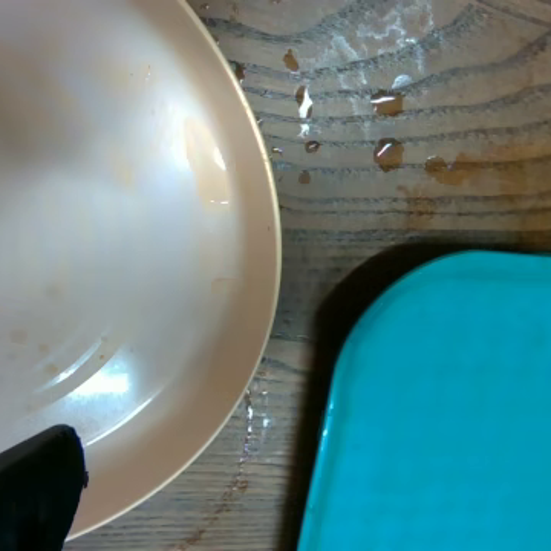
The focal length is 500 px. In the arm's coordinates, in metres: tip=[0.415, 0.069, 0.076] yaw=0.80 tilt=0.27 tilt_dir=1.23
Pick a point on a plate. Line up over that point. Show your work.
Plate: at (57, 245)
Where the gripper would land: (272, 323)
Offset right in the image: about -0.061 m
Offset up in the image: about 0.021 m
Image right, in the arm's axes = (cos(yaw), sin(yaw)) = (cos(0.80), sin(0.80)) = (0.697, 0.717)
Image up, in the arm's axes = (-sin(yaw), cos(yaw)) = (-0.717, 0.697)
Move = offset right * image right + offset up * image up = -0.061 * (0.697, 0.717) + 0.021 * (-0.717, 0.697) = (-0.058, -0.029) m
New position = tip + move = (0.415, 0.069) + (-0.058, -0.029) = (0.357, 0.040) m
Length of the move = sqrt((-0.058)^2 + (-0.029)^2) = 0.065 m
Lined up before the move (within 0.02 m)? 0.065 >= 0.02, so no
